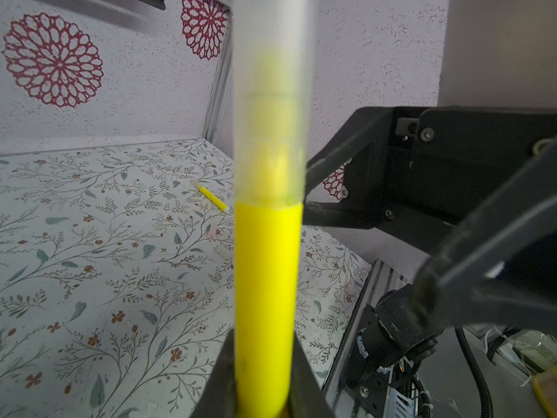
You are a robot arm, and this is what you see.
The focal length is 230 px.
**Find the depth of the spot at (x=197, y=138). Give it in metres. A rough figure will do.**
approx. 0.90 metres

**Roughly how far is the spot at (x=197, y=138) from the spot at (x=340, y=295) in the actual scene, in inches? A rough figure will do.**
approx. 29 inches

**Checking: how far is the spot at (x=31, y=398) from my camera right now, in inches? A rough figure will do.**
approx. 9 inches

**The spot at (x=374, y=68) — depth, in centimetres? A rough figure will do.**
approx. 59 centimetres

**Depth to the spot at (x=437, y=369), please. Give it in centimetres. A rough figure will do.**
approx. 49 centimetres

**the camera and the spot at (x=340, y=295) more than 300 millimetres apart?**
yes

